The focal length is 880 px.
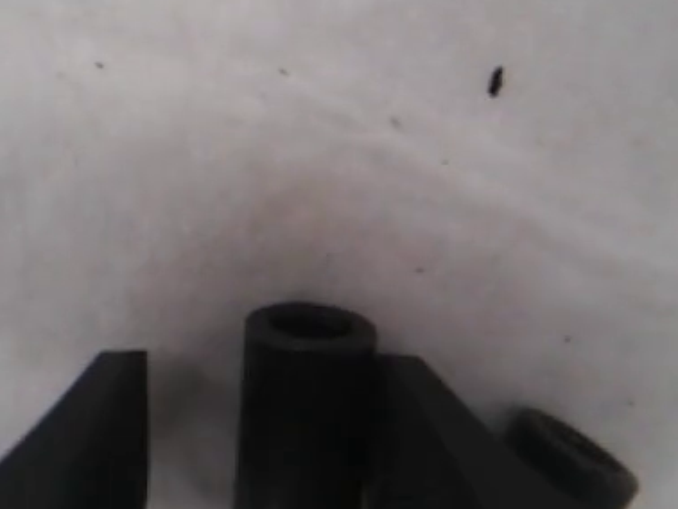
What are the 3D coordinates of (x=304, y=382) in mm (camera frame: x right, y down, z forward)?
(-4, 16, 113)

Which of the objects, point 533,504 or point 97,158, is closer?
point 533,504

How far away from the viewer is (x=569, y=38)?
0.439ft

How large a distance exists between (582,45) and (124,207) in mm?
72

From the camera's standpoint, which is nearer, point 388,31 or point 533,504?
point 533,504

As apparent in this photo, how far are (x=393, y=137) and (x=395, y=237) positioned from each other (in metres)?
0.01

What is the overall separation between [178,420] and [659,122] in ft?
0.28

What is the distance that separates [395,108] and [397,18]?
0.042 feet

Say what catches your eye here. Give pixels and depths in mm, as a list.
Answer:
- black cylindrical sleeve (304,445): 115 mm

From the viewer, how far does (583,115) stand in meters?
0.14

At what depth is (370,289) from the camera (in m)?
0.14

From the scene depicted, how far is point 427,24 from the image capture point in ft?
0.42

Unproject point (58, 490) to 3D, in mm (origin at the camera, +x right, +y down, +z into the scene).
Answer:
(-26, 22, 81)

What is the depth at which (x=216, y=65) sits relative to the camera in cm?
12.2

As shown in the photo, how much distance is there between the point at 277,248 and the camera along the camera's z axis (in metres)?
0.13

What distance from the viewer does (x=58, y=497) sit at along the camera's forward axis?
0.08m

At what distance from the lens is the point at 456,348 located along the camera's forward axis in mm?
141
